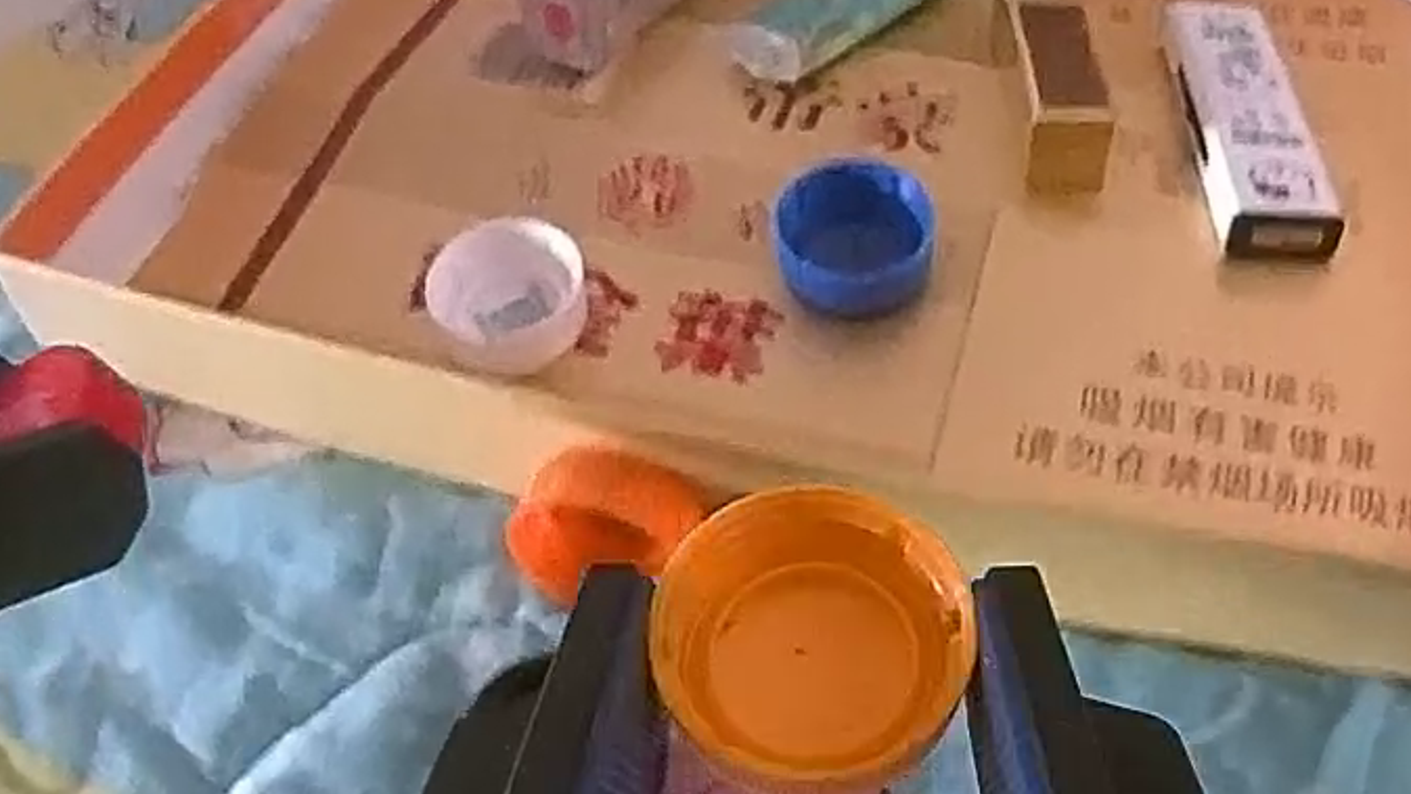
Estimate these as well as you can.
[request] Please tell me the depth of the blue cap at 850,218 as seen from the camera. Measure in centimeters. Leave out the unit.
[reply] 25.4
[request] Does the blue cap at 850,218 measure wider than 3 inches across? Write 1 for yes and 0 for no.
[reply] 0
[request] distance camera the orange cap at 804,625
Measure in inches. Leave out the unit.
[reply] 4.6
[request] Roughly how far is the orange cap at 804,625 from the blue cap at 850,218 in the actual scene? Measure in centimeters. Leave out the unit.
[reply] 14.3
